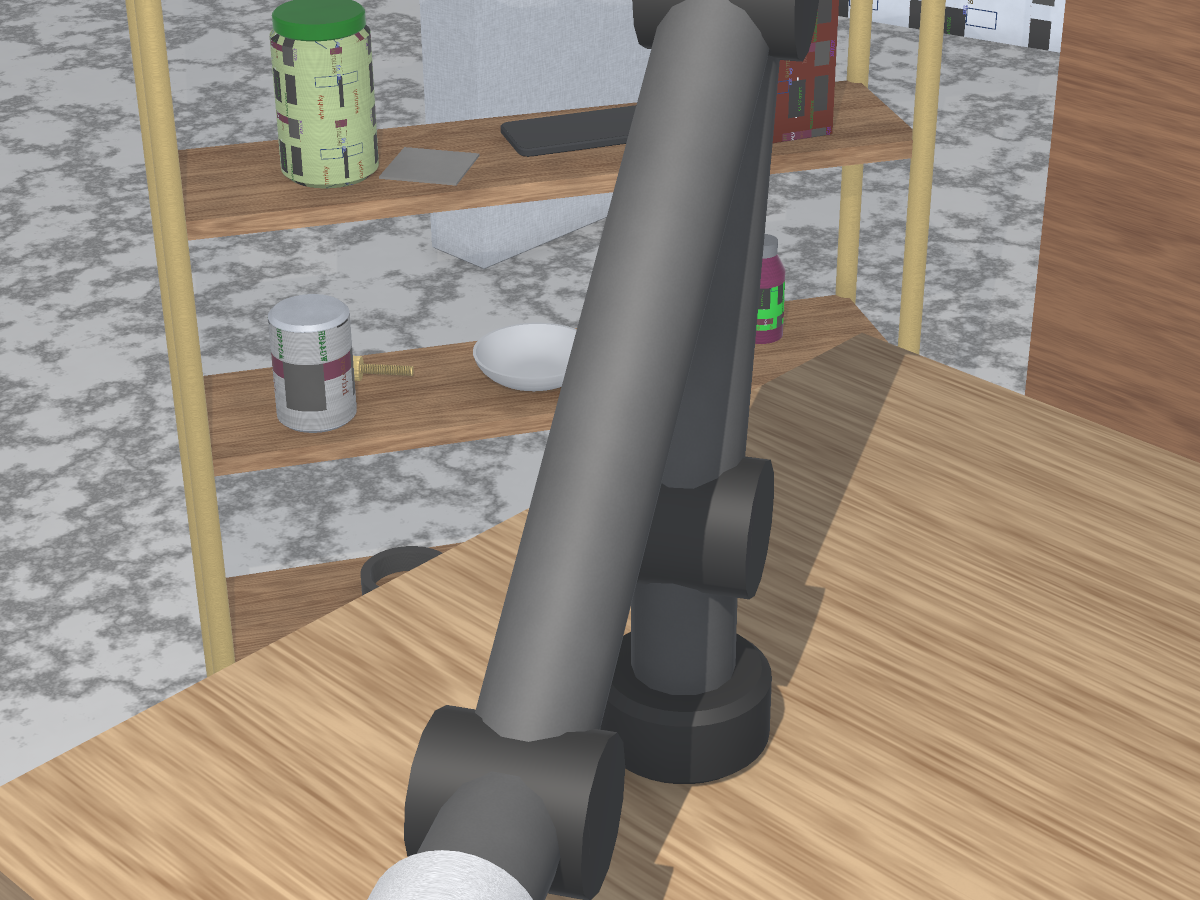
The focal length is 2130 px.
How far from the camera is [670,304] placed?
71.0 centimetres

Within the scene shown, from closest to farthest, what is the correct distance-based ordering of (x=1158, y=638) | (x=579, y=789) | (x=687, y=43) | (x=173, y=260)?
(x=579, y=789), (x=687, y=43), (x=1158, y=638), (x=173, y=260)

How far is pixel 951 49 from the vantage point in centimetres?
432.7

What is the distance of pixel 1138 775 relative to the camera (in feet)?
2.74

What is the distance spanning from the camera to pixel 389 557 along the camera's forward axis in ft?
7.14

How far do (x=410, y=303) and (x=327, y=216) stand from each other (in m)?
1.48

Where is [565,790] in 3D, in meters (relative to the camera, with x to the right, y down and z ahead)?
(-0.011, 0.105, 0.656)

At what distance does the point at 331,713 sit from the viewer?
2.869ft

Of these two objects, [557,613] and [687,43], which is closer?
[557,613]

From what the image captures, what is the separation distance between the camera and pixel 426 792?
0.67 m

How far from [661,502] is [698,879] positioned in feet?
0.46

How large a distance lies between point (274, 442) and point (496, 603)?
1041mm

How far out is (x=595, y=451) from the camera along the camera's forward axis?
0.69m

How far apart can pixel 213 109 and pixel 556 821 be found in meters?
3.56

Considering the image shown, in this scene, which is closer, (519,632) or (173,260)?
(519,632)

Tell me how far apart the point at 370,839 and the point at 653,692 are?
122mm

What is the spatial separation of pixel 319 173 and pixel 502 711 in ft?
4.08

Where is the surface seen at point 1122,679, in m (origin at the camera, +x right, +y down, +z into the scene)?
(0.218, 0.096, 0.891)

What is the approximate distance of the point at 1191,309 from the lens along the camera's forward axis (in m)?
1.25

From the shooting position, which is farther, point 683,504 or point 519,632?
point 683,504

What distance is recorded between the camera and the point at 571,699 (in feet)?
2.22

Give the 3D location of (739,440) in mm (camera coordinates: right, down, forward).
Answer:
(52, -4, 790)

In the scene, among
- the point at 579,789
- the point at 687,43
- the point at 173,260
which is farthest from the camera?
the point at 173,260
